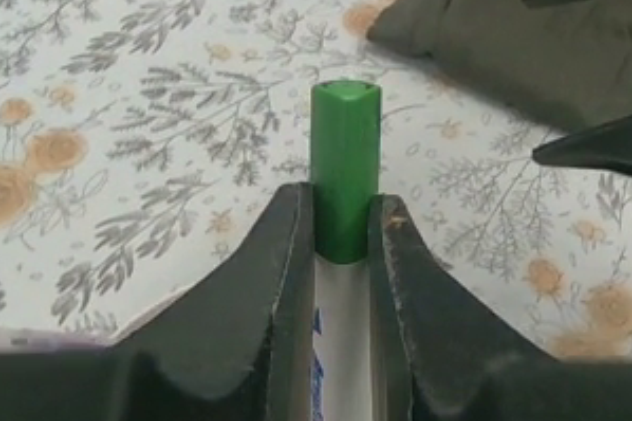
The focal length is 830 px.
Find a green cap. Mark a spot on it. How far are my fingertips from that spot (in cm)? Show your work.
Where the fingertips would meet: at (341, 209), depth ≈ 14.9 cm
Green cap: at (345, 149), depth ≈ 14.3 cm
Forward = object depth - fingertip depth = 14.3 - 14.9 = -0.6 cm
Right of the fingertips ≈ 0.1 cm
Down from the fingertips ≈ -1.1 cm
Distance = √(forward² + right² + down²) = √((-0.6)² + 0.1² + (-1.1)²) = 1.3 cm
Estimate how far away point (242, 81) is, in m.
0.505
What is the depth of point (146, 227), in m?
0.424
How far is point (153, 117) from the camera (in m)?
0.474
